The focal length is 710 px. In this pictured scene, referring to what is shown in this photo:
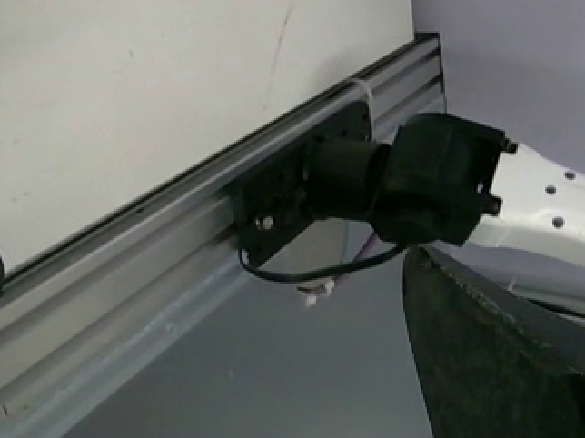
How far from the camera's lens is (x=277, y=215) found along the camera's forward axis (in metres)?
0.538

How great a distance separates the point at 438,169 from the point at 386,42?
0.792 ft

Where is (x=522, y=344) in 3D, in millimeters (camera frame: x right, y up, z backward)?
(29, -16, -95)

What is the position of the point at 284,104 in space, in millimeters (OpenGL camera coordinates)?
(-7, 89, -550)

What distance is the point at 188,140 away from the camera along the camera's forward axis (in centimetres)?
45.9

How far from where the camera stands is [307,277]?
0.560m

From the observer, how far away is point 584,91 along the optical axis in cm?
72.8

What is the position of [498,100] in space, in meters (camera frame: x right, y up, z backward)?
(0.220, 0.127, -0.778)

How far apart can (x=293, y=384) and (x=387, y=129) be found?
0.859ft

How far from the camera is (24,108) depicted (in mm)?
350

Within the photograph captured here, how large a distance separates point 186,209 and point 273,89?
0.128 m

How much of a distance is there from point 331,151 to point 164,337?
192 millimetres

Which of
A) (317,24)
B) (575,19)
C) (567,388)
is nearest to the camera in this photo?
(567,388)

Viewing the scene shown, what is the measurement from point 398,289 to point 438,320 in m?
0.641

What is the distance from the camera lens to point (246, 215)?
1.655 ft

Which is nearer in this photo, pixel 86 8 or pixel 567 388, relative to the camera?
pixel 567 388

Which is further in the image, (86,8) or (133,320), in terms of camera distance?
(133,320)

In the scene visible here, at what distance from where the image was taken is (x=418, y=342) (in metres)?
0.144

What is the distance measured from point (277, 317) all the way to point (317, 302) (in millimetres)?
62

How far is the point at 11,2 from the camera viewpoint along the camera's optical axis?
1.098 ft

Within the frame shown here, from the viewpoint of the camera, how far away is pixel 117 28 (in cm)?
39.5

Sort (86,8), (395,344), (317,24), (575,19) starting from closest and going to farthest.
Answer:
(86,8), (317,24), (575,19), (395,344)

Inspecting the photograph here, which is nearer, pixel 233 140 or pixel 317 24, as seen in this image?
pixel 233 140
